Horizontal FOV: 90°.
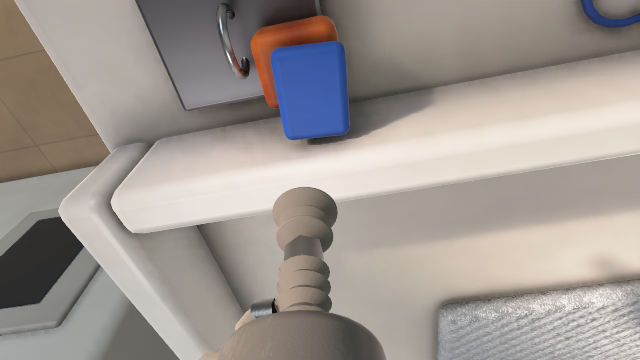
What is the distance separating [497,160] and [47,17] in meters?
0.33

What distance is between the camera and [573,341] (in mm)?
453

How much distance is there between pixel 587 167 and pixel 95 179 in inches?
17.45

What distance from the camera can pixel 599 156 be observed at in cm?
20.9

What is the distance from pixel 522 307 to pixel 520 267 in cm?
5.5

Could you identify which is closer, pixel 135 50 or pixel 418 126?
pixel 418 126

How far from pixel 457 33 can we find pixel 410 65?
0.04 m

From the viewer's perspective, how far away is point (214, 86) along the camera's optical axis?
0.803 ft

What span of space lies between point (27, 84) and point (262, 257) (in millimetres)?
1323

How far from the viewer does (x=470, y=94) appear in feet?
0.81

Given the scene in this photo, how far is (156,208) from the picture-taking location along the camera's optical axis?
22.3 centimetres

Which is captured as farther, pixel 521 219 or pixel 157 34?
pixel 521 219

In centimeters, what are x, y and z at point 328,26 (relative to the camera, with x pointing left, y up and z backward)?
(-0.5, 9.2, -19.4)

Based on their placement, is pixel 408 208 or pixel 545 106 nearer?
pixel 545 106

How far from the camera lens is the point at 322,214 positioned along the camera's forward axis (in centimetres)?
11.4

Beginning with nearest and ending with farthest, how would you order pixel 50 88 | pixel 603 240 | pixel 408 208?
pixel 408 208 → pixel 603 240 → pixel 50 88

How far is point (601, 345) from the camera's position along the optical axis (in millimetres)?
461

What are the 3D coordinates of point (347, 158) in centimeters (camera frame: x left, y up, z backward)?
(-1.8, 1.4, -21.0)

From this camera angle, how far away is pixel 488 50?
256 millimetres

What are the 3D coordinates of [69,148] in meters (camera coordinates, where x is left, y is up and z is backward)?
(1.011, 0.127, -1.306)

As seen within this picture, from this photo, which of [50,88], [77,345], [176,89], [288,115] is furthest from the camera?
[50,88]

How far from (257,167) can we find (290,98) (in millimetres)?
51

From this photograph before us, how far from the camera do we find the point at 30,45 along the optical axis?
1087 millimetres
